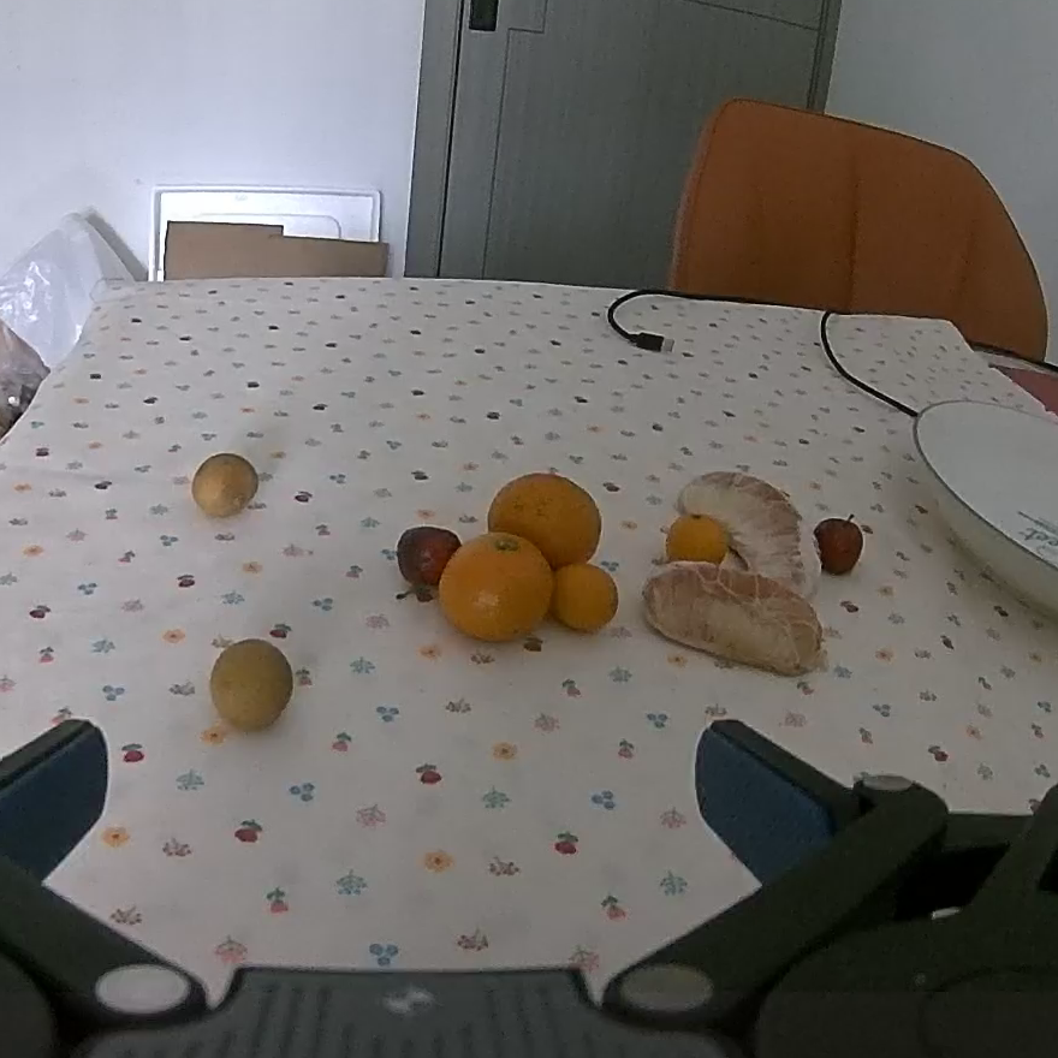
### Would you mind estimating how wide the small orange near column 492, row 588 is, in centimetres? Just the number.
3.9

### Of the small orange near column 492, row 588 and the brown fruit near column 839, row 540, which is a longer way from the camera?
brown fruit

